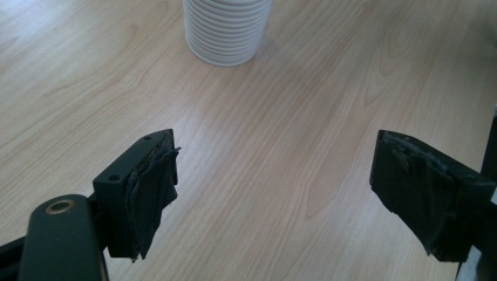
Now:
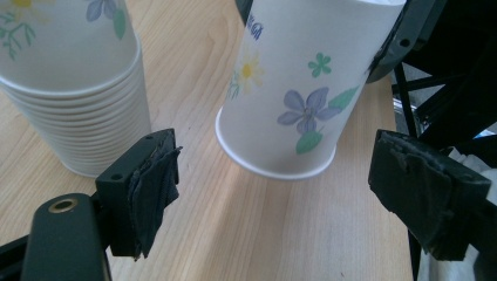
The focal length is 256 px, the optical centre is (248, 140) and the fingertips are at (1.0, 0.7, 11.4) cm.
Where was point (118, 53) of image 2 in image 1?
out of view
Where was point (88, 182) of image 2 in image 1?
[206, 66]
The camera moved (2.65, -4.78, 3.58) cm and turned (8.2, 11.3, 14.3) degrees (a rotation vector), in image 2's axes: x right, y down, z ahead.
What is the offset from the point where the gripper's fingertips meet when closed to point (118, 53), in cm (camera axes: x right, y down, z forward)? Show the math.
Same point in image 1: out of view, so can't triangulate
Estimated depth ≈ 12.7 cm
Right of the camera = (x − centre x) × depth ÷ focal length = (118 − 248) × 12.7 ÷ 256 = -6.4 cm
Down from the camera = (y − centre y) × depth ÷ focal length = (53 − 140) × 12.7 ÷ 256 = -4.3 cm
Offset = (right, down, depth) − fingertips = (-6.4, -4.3, 12.7) − (1.0, 0.7, 11.4) = (-7.4, -5.0, 1.3) cm
Would the fingertips close on that exact spot? no
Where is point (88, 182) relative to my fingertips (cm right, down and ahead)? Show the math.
Same point in image 1: (206, 66)
Lens distortion: small
With the camera's turn undone = (206, 66) rotated by (-8.2, -11.3, -14.3) degrees = (141, 120)
Disparity in y = 120 − 182 = -62 px
Pixels from centre = 120 − 140 = -20 px
Depth = (focal length × move down − pixels from centre × move ahead) ÷ disparity = (256 × (-4.78) − (-20) × 3.58) ÷ (-62) = (-1223.68 − (-71.6)) ÷ (-62) = -1152.08 ÷ (-62) = 18.6 cm
Right of the camera = (x − centre x) × depth ÷ focal length = (88 − 248) × 18.6 ÷ 256 = -11.6 cm
Down from the camera = (y − centre y) × depth ÷ focal length = (182 − 140) × 18.6 ÷ 256 = 3.1 cm
Offset = (right, down, depth) − fingertips = (-11.6, 3.1, 18.6) − (1.0, 0.7, 11.4) = (-12.6, 2.4, 7.2) cm
Would the fingertips close on that exact spot? no
